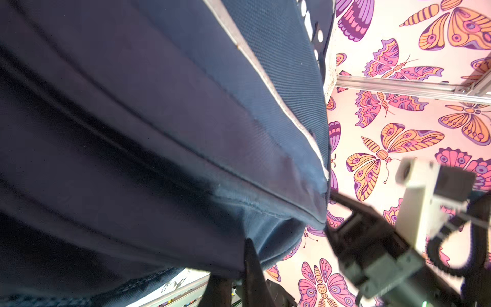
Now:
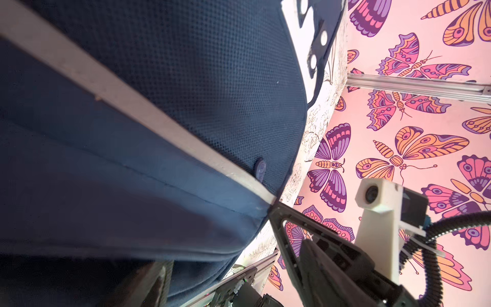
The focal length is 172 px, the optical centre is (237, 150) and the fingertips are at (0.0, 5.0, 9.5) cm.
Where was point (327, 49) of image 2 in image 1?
[325, 46]
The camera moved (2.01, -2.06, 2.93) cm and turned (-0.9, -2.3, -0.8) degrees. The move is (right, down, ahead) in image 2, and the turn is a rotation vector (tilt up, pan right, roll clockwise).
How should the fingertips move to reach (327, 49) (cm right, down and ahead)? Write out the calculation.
In image 1: (325, 46)
Lens distortion: small
Corrected for the turn = (325, 46) rotated by (0.9, 2.3, 0.8) degrees = (336, 41)
Parallax in x = 336 - 327 = 9 px, too small to triangulate
Depth by eye ~ 22.5 cm
Right of the camera ~ 11.8 cm
Down from the camera ~ -12.3 cm
Offset = (right, down, depth) - fingertips = (11.8, -12.3, 22.5) - (0.0, 5.0, 9.5) = (11.8, -17.3, 13.0) cm
Between the fingers? no
